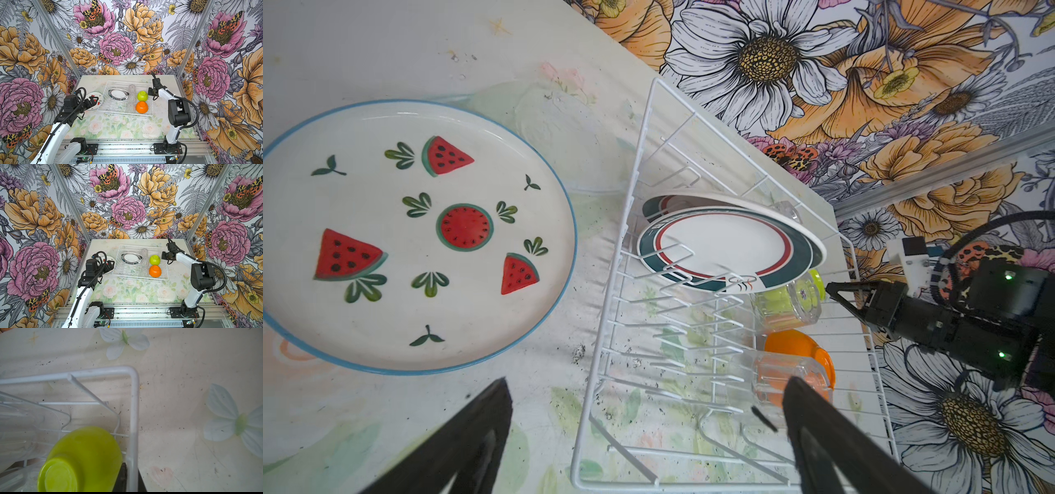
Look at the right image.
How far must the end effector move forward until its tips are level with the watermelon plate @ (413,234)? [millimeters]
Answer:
132
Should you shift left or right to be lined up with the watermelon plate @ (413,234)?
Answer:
left
